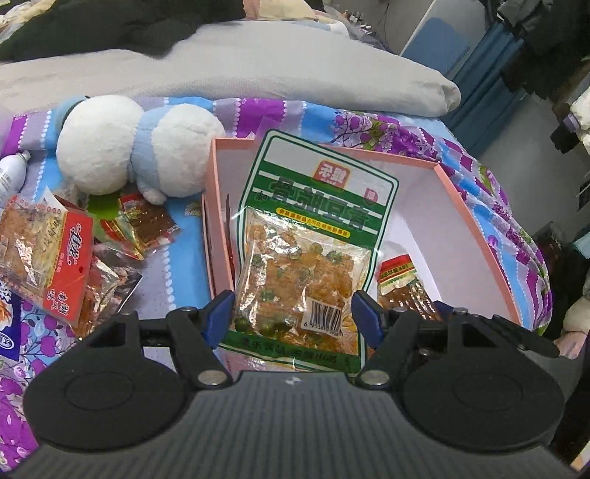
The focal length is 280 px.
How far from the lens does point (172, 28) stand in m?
0.452

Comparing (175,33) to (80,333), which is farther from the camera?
(175,33)

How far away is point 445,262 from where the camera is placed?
15.28 inches

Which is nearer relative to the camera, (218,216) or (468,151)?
(218,216)

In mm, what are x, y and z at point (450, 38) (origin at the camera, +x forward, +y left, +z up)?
(1170, -946, 1177)

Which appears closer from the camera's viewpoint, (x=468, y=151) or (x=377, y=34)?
(x=377, y=34)

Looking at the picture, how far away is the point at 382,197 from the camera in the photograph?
7.16 inches

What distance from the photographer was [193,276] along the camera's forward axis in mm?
289

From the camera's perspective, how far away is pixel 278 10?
30.52 inches

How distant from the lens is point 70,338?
0.667ft

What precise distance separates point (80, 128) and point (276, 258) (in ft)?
0.933

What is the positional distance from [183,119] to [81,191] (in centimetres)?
15.8

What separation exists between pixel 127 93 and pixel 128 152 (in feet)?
0.570

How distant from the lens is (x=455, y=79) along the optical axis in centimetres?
184.4

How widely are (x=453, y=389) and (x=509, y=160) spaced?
2537mm

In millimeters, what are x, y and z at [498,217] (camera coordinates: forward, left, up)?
(556, -510, 36)

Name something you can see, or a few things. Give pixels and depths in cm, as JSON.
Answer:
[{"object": "green snack bag", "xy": [306, 258], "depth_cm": 16.6}]

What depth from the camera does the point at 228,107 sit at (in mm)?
397
